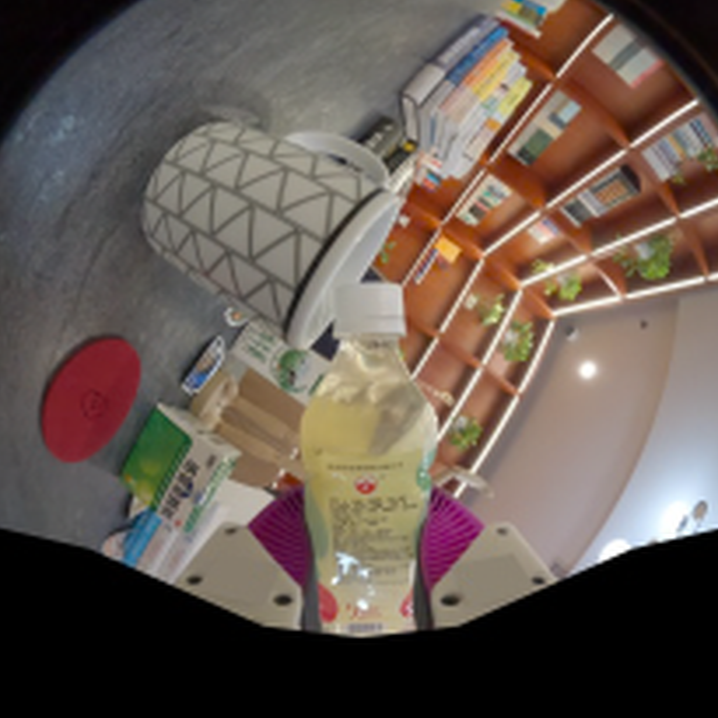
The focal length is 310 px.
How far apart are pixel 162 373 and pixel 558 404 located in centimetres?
248.5

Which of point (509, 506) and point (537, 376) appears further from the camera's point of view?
point (537, 376)

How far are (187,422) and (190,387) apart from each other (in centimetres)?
4.0

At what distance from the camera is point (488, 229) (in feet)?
7.412

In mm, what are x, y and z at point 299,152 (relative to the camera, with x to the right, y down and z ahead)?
(-22, -76, 92)

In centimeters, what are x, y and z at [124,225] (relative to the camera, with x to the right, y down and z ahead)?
(-9.9, -5.6, 8.9)

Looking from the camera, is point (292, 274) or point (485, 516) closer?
point (292, 274)

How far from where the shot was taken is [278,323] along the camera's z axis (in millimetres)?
102

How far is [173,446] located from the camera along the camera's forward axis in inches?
7.83

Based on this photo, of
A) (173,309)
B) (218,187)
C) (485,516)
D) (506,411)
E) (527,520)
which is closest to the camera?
(218,187)

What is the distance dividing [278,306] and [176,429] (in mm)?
175

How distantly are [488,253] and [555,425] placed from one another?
1.461 metres

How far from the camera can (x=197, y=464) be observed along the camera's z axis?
200 mm

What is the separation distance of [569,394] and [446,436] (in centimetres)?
105.0

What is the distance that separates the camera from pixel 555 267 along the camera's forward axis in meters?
1.811

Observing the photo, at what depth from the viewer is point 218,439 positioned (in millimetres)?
250

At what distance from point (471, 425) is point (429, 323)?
2.915ft

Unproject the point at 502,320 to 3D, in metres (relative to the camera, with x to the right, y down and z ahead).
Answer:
(1.192, -0.321, 2.337)

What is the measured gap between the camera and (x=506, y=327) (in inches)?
90.96

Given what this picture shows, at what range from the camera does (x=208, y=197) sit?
0.084m

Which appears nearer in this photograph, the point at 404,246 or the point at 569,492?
the point at 569,492

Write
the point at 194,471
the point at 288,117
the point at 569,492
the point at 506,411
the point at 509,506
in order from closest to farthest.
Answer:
the point at 288,117 → the point at 194,471 → the point at 569,492 → the point at 509,506 → the point at 506,411

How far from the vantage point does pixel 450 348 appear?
2283 mm
